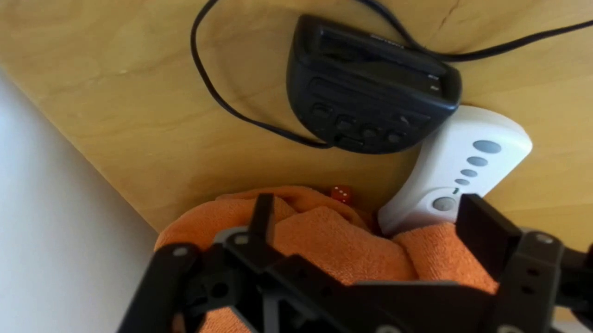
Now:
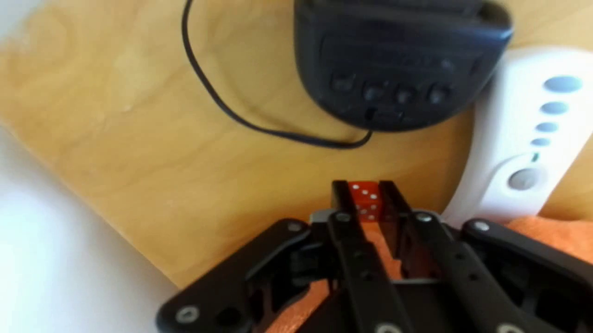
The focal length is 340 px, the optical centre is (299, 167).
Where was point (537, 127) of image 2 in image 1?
[462, 171]
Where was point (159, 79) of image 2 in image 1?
[158, 55]
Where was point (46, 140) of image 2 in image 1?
[36, 81]
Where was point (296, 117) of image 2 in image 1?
[277, 112]
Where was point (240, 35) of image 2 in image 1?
[241, 37]
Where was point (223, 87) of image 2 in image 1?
[217, 75]
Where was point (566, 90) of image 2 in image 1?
[489, 151]
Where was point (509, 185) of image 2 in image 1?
[433, 205]
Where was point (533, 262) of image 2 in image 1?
on the gripper
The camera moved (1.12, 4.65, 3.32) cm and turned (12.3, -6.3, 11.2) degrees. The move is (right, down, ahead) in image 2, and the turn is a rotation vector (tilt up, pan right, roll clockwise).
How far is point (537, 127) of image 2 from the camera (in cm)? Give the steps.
Same point in image 1: (462, 171)
Lens distortion: small
With the camera's turn undone = (462, 171) rotated by (-12.3, 6.3, -11.2) degrees = (519, 209)
Disparity in y = 209 − 127 = 82 px
Pixels from centre = 209 − 167 = 42 px
Depth = (focal length × move down − pixels from centre × move ahead) ÷ disparity = (340 × 4.65 − 42 × 3.32) ÷ 82 = (1581 − 139.44) ÷ 82 = 1441.56 ÷ 82 = 17.6 cm
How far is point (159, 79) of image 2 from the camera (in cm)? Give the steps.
Same point in image 1: (158, 55)
Lens distortion: small
With the camera's turn undone = (158, 55) rotated by (-12.3, 6.3, -11.2) degrees = (194, 157)
Disparity in y = 157 − 79 = 78 px
Pixels from centre = 157 − 167 = -10 px
Depth = (focal length × move down − pixels from centre × move ahead) ÷ disparity = (340 × 4.65 − (-10) × 3.32) ÷ 78 = (1581 − (-33.2)) ÷ 78 = 1614.2 ÷ 78 = 20.7 cm
